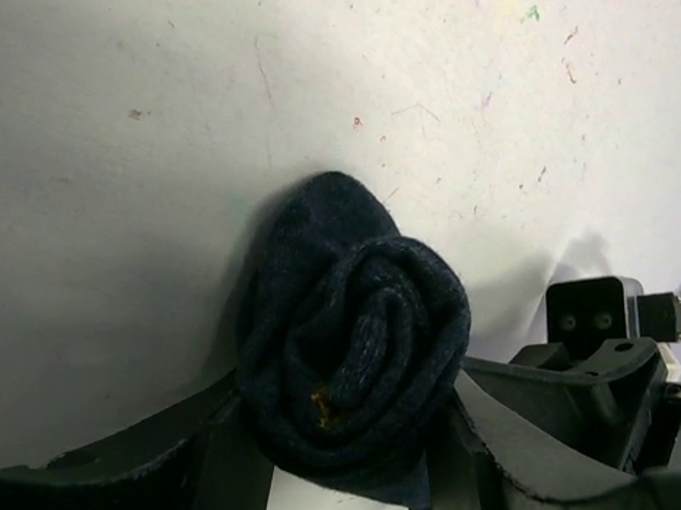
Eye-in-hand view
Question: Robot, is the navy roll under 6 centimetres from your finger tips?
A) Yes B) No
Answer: A)

